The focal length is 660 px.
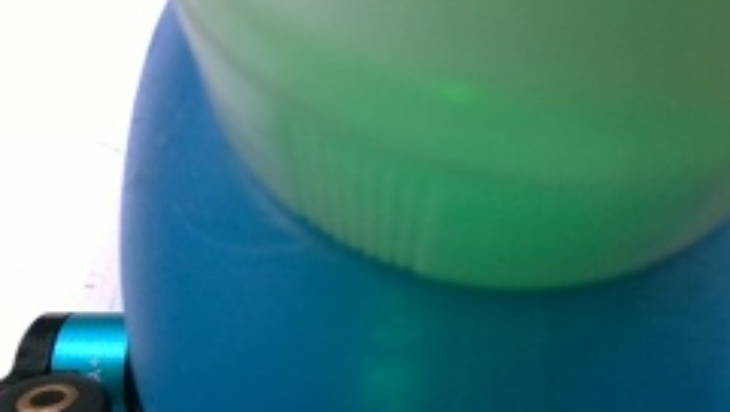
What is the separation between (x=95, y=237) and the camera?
0.979ft

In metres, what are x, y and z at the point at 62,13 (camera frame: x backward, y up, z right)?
(-0.374, 0.109, -0.172)

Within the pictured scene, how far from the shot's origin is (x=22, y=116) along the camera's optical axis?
33.6cm

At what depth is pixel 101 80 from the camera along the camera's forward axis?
1.146 ft

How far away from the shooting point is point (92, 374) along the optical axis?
85 millimetres

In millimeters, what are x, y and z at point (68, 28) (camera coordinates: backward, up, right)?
(-368, 98, -166)

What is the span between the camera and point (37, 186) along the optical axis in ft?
1.029

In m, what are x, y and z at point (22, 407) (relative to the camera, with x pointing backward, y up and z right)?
(-0.074, -0.024, -0.041)

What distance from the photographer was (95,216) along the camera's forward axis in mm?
305

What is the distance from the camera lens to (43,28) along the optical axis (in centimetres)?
36.8

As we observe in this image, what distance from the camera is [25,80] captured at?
34.9cm

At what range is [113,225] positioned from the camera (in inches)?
11.91
